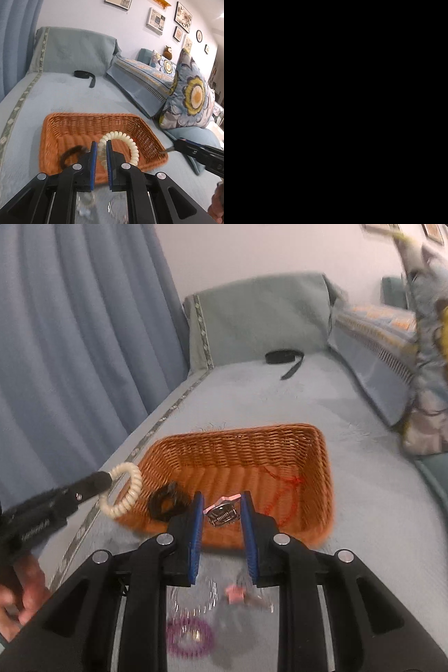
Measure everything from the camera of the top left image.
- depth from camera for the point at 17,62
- Approx. 58.0 cm
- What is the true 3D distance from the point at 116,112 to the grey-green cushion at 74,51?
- Approx. 75.7 cm
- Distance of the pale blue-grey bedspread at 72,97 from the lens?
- Approx. 51.6 cm
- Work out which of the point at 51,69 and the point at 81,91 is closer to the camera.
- The point at 81,91
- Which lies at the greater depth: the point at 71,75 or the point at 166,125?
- The point at 71,75
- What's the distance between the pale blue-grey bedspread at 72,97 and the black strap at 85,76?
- Approx. 45.7 cm
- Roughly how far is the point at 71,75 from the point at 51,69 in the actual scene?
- Approx. 20.0 cm
